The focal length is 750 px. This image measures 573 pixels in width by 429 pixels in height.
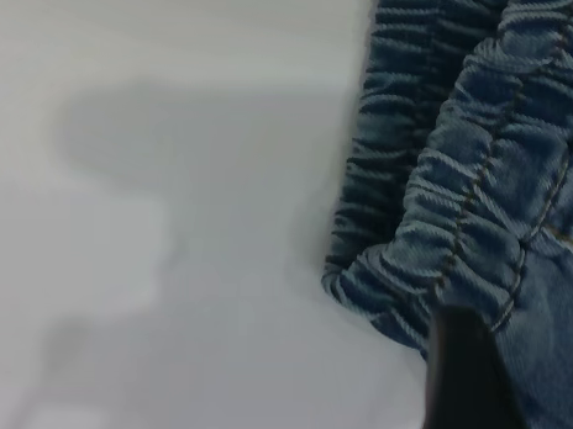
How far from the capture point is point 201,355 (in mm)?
234

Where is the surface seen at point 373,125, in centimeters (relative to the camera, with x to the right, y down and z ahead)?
(2.6, -2.7, 22.4)

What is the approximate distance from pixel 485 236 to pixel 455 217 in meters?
0.011

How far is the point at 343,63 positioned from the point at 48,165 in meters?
0.093

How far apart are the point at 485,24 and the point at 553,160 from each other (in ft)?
0.145

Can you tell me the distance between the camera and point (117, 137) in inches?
8.95

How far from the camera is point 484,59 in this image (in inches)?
8.17

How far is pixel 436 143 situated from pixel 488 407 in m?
0.125

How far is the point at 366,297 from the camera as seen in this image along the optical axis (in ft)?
0.714

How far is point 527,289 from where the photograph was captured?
0.217m

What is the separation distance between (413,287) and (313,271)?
38 millimetres

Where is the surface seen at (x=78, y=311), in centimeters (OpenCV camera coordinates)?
(-6.2, 2.9, 22.9)

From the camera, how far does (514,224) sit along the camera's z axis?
215 mm

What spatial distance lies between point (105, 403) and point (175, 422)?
0.022m

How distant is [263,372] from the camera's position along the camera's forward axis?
237mm

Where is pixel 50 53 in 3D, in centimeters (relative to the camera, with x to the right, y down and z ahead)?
(-6.9, -4.7, 22.4)

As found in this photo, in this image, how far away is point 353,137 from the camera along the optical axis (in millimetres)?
227

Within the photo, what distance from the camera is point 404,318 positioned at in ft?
0.720
